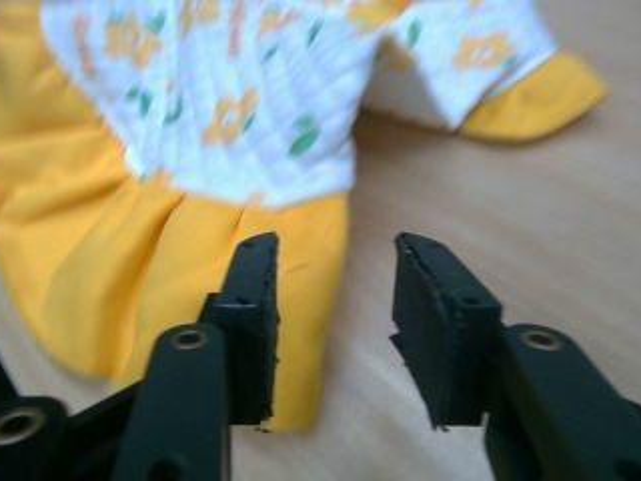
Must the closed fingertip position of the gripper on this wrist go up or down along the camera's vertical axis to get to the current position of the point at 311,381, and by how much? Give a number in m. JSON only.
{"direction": "down", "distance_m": 0.038}

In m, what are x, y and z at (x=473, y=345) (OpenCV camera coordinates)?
(0.025, 0.017, 0.072)

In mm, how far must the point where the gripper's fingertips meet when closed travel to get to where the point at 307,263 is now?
30

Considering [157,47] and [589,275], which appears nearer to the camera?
[589,275]

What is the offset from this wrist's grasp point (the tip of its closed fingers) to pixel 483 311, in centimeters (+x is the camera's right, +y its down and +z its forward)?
(2.3, 0.5, -4.2)

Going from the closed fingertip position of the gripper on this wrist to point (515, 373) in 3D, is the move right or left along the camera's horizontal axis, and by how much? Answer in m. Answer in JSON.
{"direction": "right", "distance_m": 0.024}

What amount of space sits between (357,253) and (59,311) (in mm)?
117

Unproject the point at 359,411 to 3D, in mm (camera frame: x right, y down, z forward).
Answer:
(12, 55, 141)

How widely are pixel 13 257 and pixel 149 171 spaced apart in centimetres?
6.9

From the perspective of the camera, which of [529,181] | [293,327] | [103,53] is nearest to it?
[293,327]

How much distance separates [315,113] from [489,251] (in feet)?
0.281

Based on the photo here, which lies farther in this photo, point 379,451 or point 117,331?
point 117,331

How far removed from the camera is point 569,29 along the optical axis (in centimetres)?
24.7

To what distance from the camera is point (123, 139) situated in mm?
208

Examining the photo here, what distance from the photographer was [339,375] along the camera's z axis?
0.485 ft

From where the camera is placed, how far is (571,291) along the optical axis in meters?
0.158

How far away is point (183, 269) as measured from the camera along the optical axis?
0.146 meters

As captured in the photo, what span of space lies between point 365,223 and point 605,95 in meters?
0.137

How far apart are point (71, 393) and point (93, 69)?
0.509ft

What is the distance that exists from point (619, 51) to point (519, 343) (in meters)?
0.236

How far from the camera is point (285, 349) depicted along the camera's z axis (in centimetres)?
12.6

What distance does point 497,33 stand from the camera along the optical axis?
21.4cm

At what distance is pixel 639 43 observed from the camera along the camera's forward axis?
0.234 meters

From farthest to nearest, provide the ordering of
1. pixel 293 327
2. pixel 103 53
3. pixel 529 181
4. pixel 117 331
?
1. pixel 103 53
2. pixel 529 181
3. pixel 117 331
4. pixel 293 327

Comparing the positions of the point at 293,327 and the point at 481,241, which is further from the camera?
the point at 481,241

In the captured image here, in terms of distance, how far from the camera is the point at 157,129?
0.654ft

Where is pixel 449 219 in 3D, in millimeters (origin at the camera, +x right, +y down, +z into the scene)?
(53, -9, 181)
